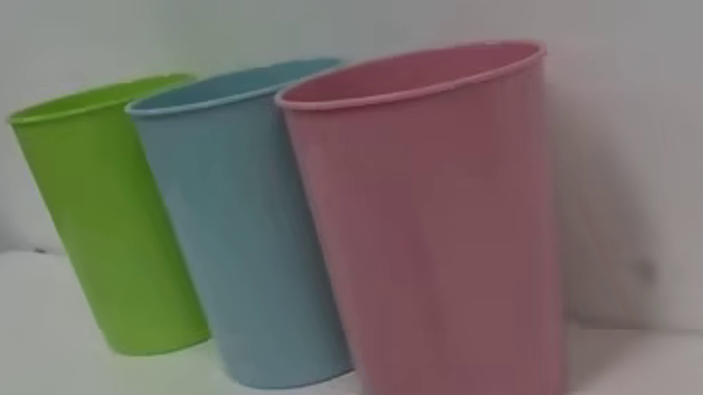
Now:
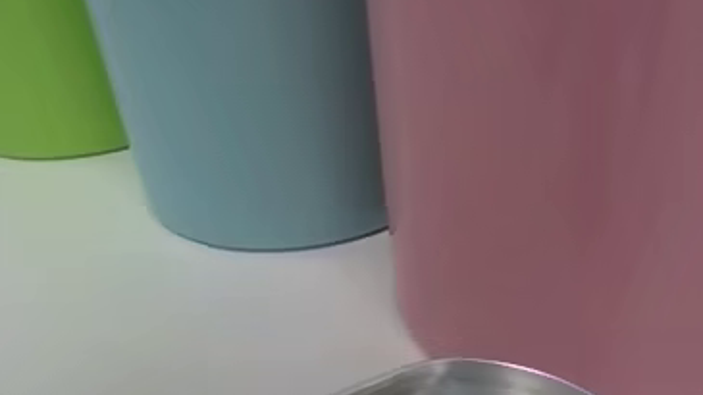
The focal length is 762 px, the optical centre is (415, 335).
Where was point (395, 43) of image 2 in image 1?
[335, 282]
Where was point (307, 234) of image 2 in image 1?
[313, 373]
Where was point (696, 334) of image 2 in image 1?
[494, 391]
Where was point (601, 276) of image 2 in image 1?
[440, 370]
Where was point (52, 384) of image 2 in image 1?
out of view
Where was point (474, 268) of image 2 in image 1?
[387, 375]
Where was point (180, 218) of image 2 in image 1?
[242, 374]
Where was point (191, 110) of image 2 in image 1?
[245, 317]
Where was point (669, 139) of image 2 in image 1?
[449, 309]
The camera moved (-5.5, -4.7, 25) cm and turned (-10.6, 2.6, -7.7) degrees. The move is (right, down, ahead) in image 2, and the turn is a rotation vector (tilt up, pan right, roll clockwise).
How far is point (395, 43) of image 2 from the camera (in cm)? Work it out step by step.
Match in image 1: (335, 282)
Lens distortion: small
Without the rotation = (335, 282) rotated by (10.6, -2.6, 7.7) degrees = (315, 123)
Parallax in x = 315 - 395 = -80 px
Pixels from centre = 315 - 415 = -100 px
Depth = (focal length * move right - pixels from centre * move ahead) / parallax = (762 * (-5.5) - (-100) * 25) / (-80) = (-4191 - (-2500)) / (-80) = -1691 / (-80) = 21.1 cm
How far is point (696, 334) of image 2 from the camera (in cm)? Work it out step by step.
Match in image 1: (494, 391)
Lens distortion: small
Without the rotation = (494, 391) rotated by (10.6, -2.6, 7.7) degrees = (461, 258)
Parallax in x = 461 - 696 = -235 px
Pixels from centre = 461 - 415 = 46 px
Depth = (focal length * move right - pixels from centre * move ahead) / parallax = (762 * (-5.5) - 46 * 25) / (-235) = (-4191 - 1150) / (-235) = -5341 / (-235) = 22.7 cm
